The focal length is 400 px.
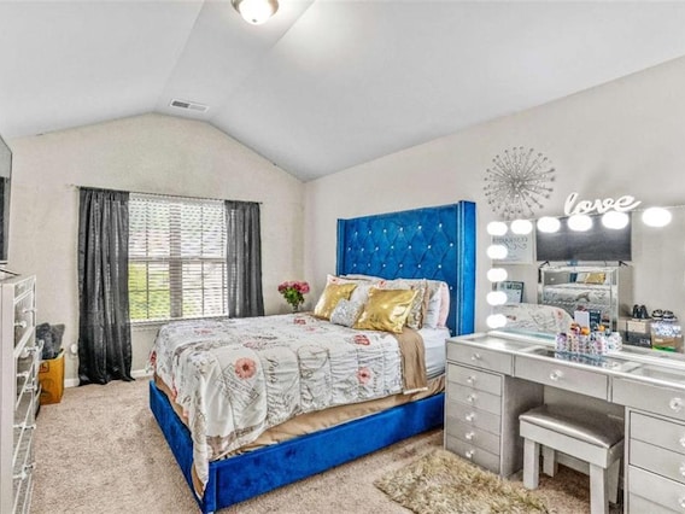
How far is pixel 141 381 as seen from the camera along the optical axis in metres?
4.10

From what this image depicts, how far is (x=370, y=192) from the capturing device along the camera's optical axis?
4.29 metres

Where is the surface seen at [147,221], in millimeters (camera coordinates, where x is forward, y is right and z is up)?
(4362, -2170, 396)

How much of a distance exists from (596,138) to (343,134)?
2172 millimetres

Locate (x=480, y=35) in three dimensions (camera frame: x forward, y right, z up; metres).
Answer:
(2.37, 0.82, 1.31)

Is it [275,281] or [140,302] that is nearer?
[140,302]

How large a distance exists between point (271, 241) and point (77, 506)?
343 cm

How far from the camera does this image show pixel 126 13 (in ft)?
7.18

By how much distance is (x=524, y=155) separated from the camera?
2.89m

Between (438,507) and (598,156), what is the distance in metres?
2.25

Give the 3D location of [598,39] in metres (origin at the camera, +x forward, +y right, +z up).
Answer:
(2.18, 1.39, 1.18)

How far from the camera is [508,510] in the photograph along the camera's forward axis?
2.04m

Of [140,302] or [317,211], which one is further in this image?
[317,211]

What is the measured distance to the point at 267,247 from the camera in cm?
507

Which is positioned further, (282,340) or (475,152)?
(475,152)

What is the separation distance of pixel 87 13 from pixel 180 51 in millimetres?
946

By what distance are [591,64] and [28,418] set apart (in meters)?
3.67

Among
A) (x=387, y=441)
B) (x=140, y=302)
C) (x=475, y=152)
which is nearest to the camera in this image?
(x=387, y=441)

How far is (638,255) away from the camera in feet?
7.51

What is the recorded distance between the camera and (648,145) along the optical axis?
7.50 feet

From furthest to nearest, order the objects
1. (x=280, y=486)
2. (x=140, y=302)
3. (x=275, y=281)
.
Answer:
(x=275, y=281) > (x=140, y=302) > (x=280, y=486)

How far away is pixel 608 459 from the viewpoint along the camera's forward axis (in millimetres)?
1950

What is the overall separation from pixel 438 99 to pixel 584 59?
0.97 m
